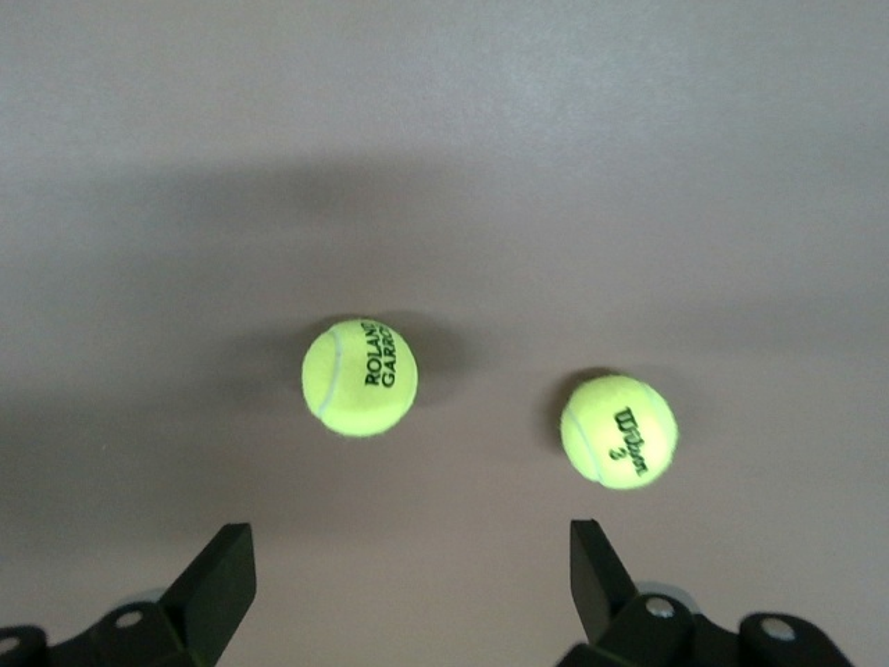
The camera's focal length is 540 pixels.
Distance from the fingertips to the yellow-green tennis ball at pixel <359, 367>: 5.3 inches.
